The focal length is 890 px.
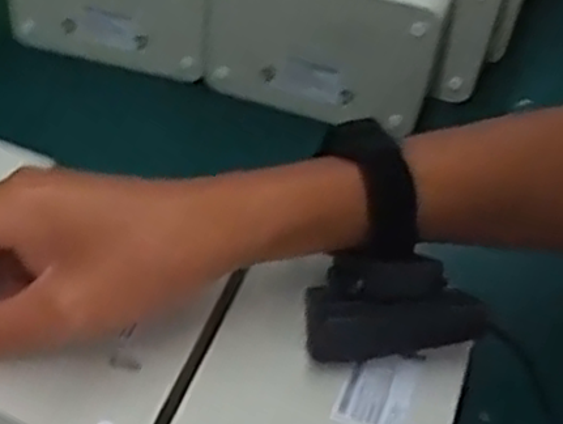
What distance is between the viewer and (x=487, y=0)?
0.554 m

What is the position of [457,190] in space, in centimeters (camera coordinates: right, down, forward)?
(7.6, -1.0, 40.3)

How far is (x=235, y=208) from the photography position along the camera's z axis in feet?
1.153

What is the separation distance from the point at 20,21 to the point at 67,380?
30.4 cm

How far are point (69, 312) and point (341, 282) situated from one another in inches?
4.44

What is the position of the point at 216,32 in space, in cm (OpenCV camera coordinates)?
(-4.1, -11.3, 55.4)

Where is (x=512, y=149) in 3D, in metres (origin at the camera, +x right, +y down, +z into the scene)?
(0.099, -0.027, 0.400)

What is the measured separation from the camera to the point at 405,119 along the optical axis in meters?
0.553

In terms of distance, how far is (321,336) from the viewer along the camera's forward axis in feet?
1.229

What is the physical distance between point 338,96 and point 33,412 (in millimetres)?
289

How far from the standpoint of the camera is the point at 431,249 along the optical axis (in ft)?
1.311

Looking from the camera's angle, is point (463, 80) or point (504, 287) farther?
point (463, 80)

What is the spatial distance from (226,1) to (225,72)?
0.052 m

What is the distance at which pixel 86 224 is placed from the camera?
0.333m

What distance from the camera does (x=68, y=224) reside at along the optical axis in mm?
332

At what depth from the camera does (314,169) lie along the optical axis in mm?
374

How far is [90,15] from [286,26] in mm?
132

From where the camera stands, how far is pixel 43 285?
0.340 m

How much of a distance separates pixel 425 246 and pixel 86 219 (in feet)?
0.496
